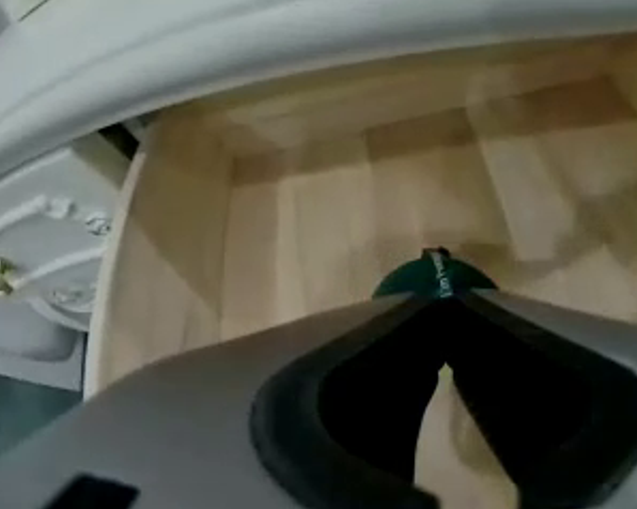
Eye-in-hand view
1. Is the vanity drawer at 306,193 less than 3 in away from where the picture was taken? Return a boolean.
False
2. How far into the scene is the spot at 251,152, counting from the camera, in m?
0.222
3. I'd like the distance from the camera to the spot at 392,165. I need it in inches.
7.3
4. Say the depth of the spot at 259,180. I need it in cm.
21.6
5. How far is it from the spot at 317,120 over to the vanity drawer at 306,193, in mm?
45
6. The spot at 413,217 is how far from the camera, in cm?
17.2
